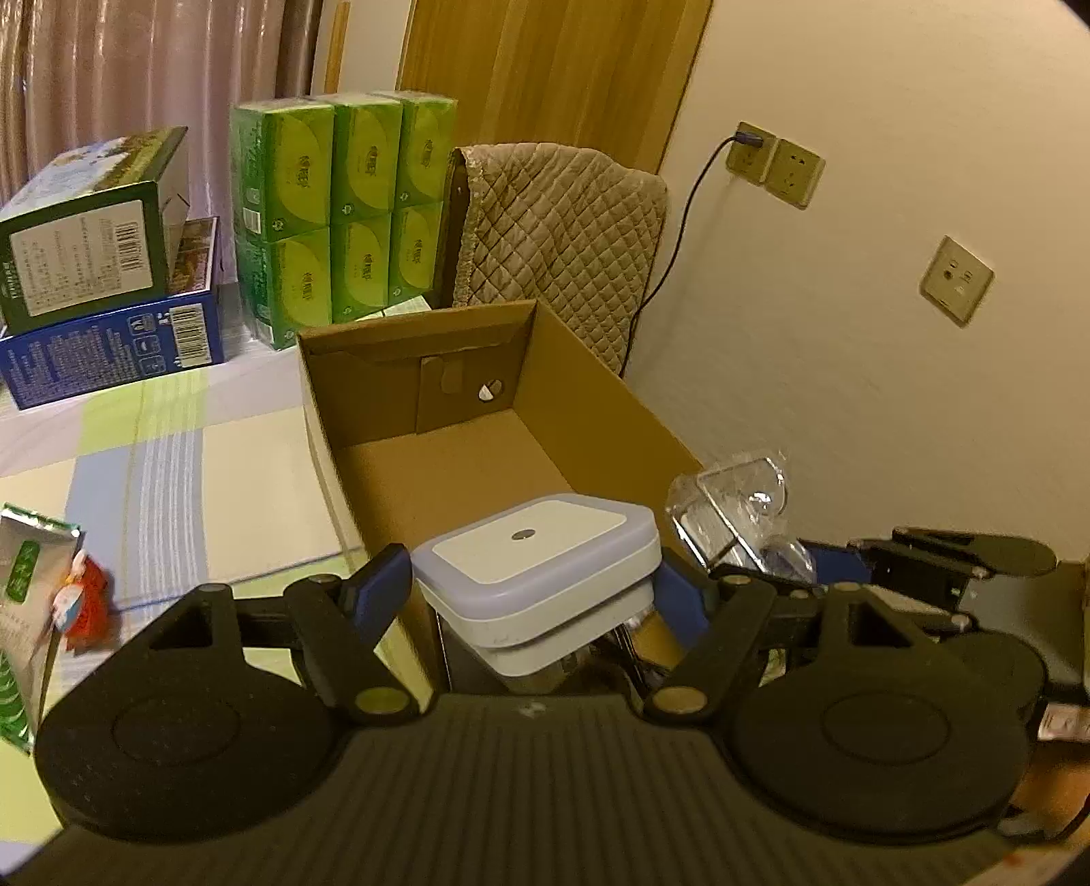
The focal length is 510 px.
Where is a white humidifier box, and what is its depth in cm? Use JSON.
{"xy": [531, 583], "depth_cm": 11.4}
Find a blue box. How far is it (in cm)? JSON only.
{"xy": [172, 333], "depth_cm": 42.2}
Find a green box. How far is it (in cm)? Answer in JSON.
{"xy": [281, 140], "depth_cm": 37.5}
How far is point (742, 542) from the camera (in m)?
0.207
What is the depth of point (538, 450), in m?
0.495
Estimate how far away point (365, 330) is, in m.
0.370
